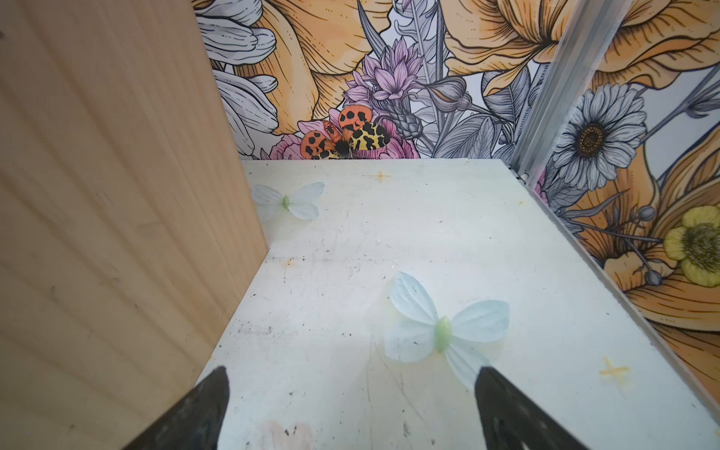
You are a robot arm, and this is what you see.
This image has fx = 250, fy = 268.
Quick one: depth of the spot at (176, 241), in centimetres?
15.4

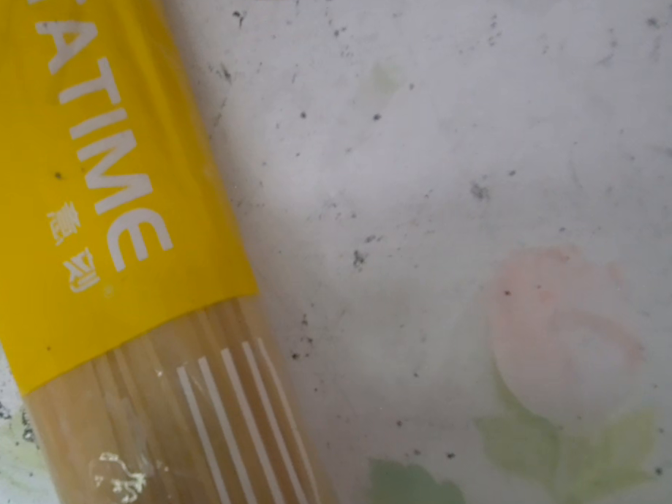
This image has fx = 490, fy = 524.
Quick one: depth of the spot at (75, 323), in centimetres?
11.2

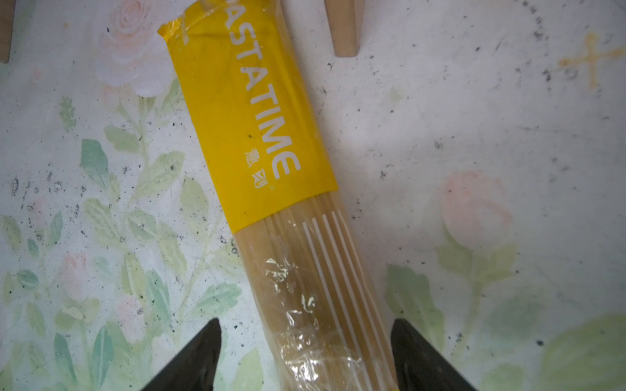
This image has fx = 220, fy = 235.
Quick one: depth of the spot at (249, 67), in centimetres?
13.2

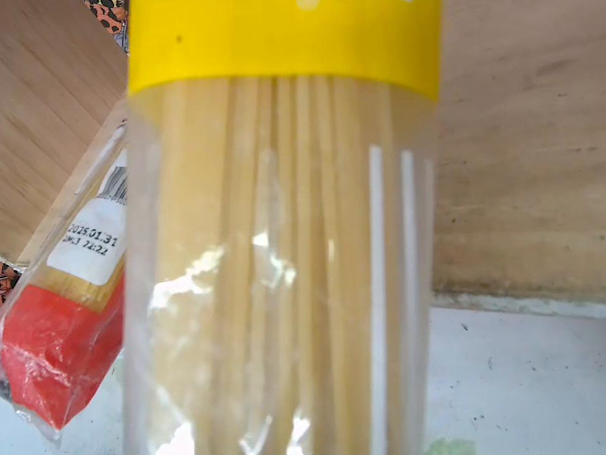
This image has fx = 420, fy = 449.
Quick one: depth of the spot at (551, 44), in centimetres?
18.1

